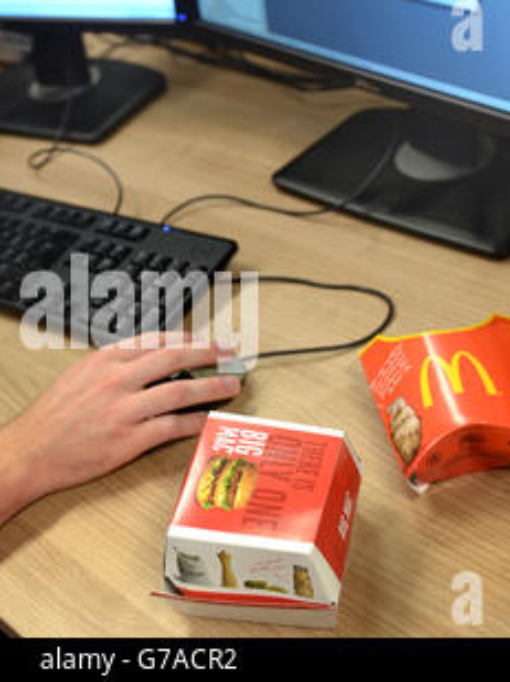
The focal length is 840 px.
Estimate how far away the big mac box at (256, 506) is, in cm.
56.2
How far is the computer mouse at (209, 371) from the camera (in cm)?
72.9
